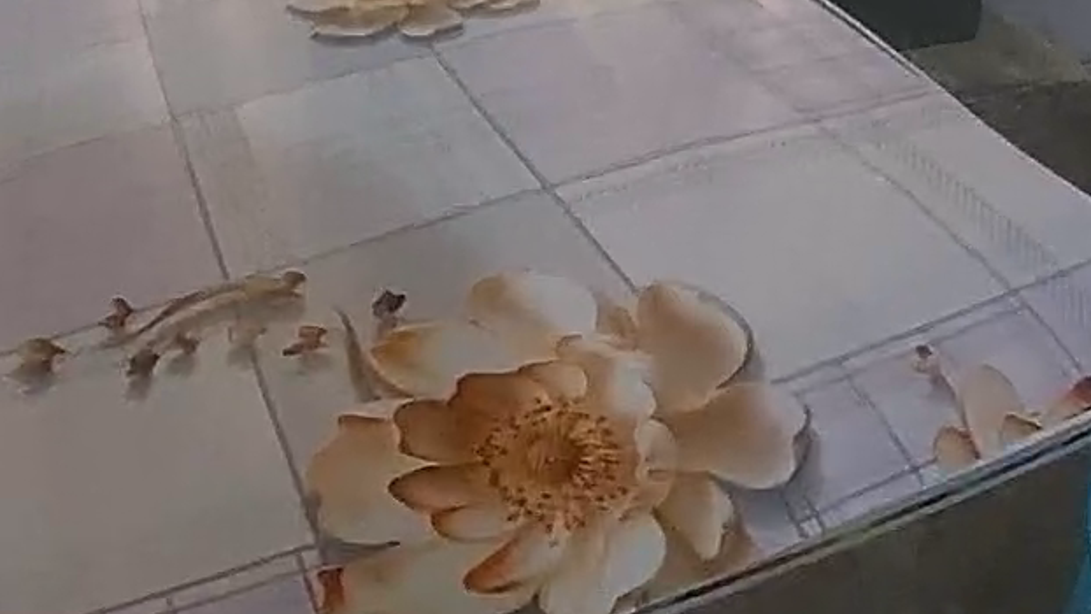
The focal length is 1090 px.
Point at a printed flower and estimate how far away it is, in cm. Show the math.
Pixel: (556, 449)
Endpoints: (308, 473), (804, 424)
Apparent size = sqrt((804 - 308)**2 + (473 - 424)**2) = 498 px
Real size ~ 11.6 cm
Depth = focal length * real size / apparent size = 1090 * 11.6 / 498 = 25.4 cm
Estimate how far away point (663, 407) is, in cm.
24.8
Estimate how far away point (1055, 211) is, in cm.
28.6
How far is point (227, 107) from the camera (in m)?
0.38
